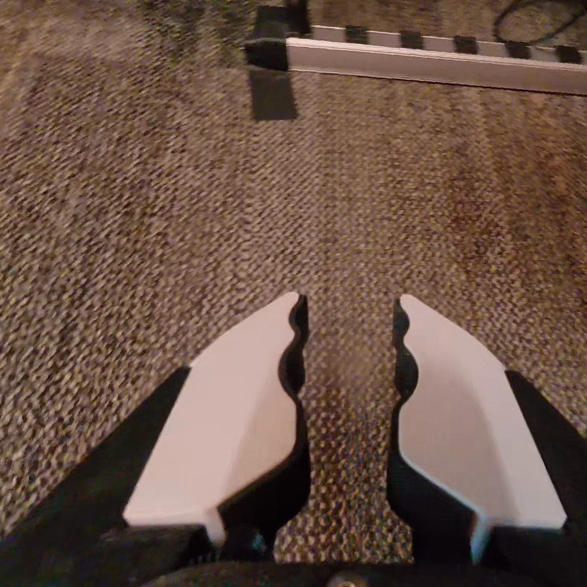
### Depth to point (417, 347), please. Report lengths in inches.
around 3.8in

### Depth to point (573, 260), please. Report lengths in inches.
around 13.8in

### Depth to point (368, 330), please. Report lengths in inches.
around 12.8in

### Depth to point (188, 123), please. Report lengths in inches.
around 17.6in

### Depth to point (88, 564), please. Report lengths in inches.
around 2.2in

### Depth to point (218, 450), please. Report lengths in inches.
around 2.9in

